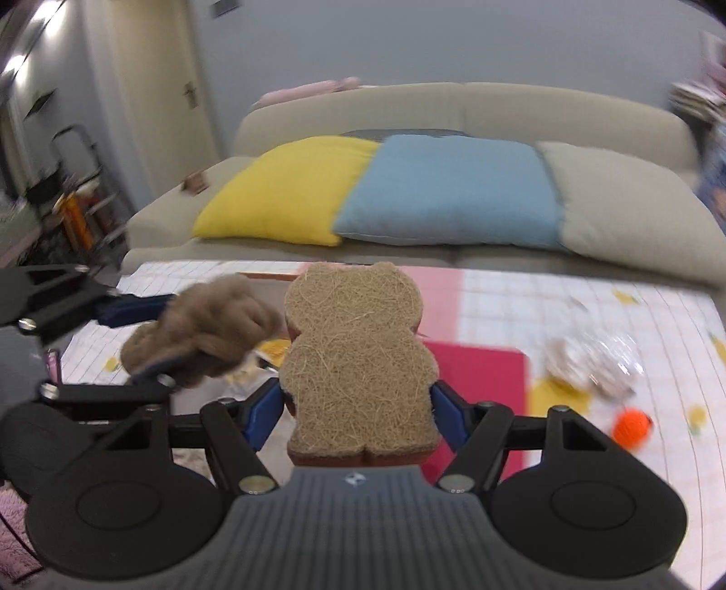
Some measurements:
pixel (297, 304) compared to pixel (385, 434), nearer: pixel (385, 434)
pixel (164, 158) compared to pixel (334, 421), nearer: pixel (334, 421)
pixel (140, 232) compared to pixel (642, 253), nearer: pixel (642, 253)
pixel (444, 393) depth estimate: 12.2 centimeters
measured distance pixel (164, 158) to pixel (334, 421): 286.3 centimeters
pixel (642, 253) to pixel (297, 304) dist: 57.9 centimeters
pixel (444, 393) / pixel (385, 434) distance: 2.7 centimeters
